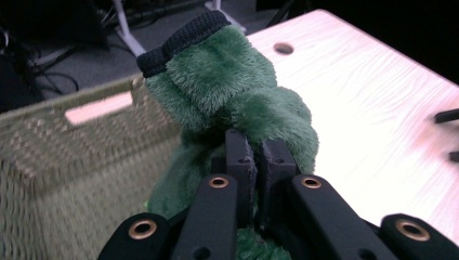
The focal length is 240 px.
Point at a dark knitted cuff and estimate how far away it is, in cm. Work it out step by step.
Location: (211, 22)
Opposite edges: (141, 70), (223, 15)
Size in pixels = sqrt((223 - 141)**2 + (70 - 15)**2) = 99 px
Physical size ~ 5.9 cm
Distance from the camera = focal length * physical size / size in pixels = 240 * 5.9 / 99 = 14.3 cm
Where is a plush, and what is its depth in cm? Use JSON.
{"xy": [209, 75], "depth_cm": 14.1}
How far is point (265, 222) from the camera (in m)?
0.087
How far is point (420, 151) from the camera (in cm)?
41.4
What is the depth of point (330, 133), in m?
0.420
